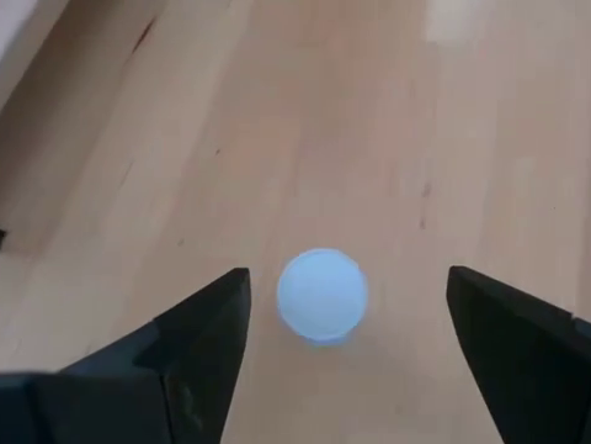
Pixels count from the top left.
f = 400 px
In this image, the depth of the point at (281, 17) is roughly 22.0 cm.
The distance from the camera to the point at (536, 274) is 17.2 cm.
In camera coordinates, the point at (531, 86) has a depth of 20.1 cm.
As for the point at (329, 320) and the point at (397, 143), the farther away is the point at (397, 143).
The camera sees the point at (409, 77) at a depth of 20.6 cm.
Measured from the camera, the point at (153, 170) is 19.5 cm away.
